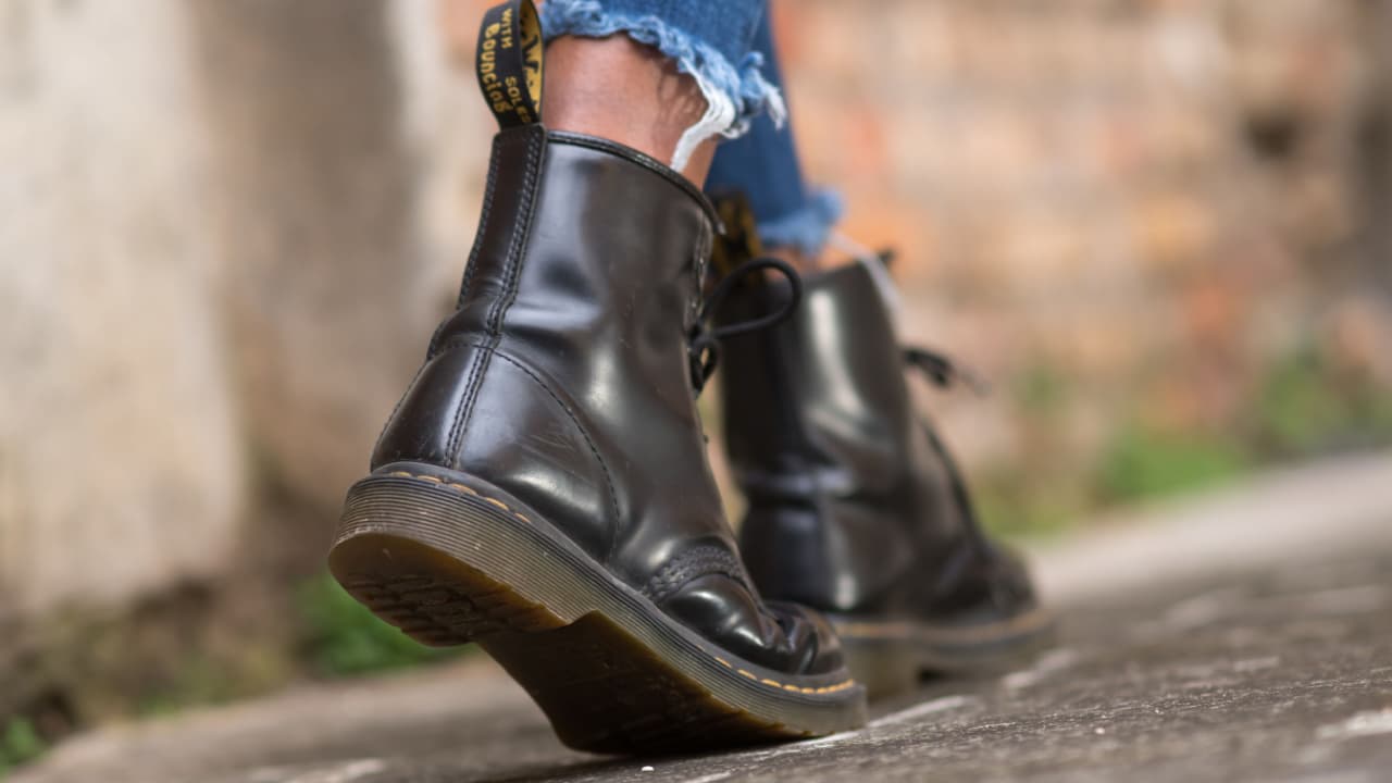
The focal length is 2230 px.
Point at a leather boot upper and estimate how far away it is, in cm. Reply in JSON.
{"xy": [593, 383], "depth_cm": 81.8}
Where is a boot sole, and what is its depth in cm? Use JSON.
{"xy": [562, 623], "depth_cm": 76.3}
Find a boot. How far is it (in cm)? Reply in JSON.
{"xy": [864, 489], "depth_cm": 99.1}
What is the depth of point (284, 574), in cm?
141.6
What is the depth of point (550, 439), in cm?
80.0
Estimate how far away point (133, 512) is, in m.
1.25
